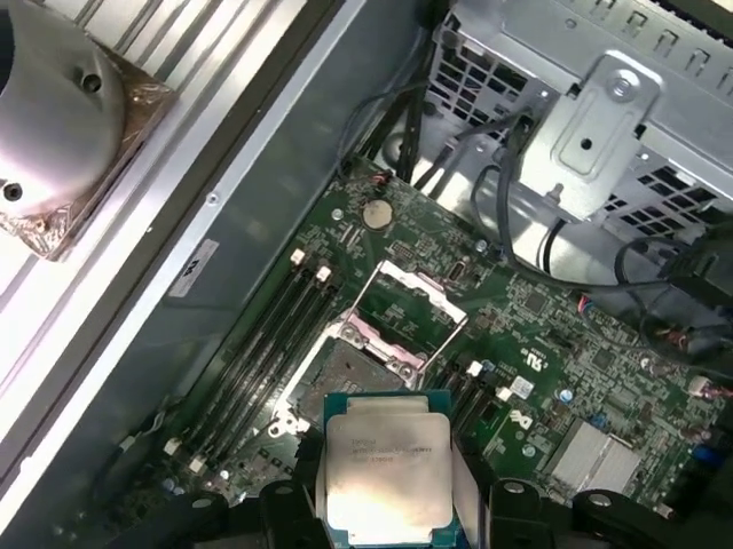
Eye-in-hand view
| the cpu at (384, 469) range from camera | 152mm. |
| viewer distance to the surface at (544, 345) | 306mm. |
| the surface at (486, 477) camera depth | 122mm. |
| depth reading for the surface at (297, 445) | 304mm. |
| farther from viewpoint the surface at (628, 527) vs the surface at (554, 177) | The surface at (554, 177). |
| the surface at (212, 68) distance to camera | 349mm. |
